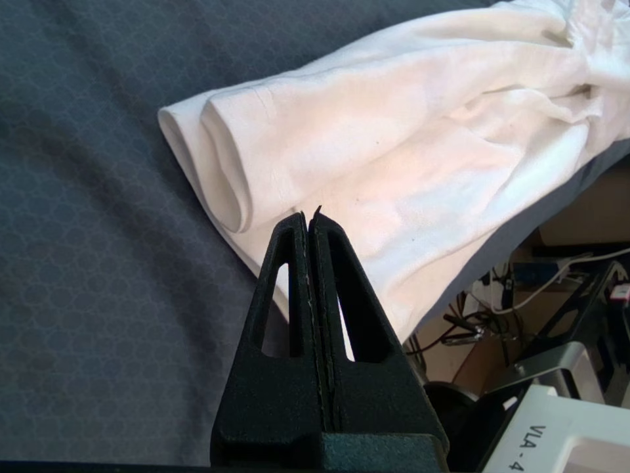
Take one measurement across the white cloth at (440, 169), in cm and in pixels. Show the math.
Actual span ~ 16.0 cm
Edges: (390, 28), (471, 255)
Span in pixels = sqrt((471 - 390)**2 + (255 - 28)**2) = 241 px
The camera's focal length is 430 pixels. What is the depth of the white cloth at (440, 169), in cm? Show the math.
Depth = focal length * actual span / span in pixels = 430 * 16.0 / 241 = 28.5 cm
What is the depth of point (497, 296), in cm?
130.5
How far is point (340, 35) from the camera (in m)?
0.242
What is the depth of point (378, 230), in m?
0.228
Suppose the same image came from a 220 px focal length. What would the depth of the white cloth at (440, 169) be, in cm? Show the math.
Depth = focal length * actual span / span in pixels = 220 * 16.0 / 241 = 14.6 cm
